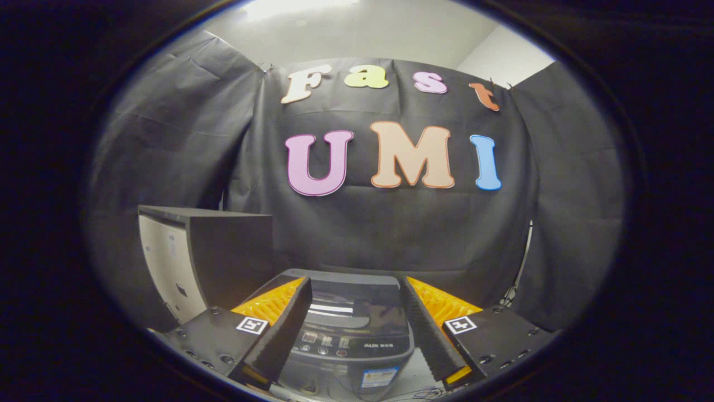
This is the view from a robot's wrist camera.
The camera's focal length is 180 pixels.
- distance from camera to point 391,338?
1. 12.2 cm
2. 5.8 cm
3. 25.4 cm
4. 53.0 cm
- 3
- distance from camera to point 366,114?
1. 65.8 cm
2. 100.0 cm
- 1
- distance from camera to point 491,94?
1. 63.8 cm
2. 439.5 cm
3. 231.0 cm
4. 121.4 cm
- 1
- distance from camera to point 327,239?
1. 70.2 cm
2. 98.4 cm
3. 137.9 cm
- 1
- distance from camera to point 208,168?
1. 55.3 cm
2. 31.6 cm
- 1
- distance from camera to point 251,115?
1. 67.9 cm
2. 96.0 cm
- 1
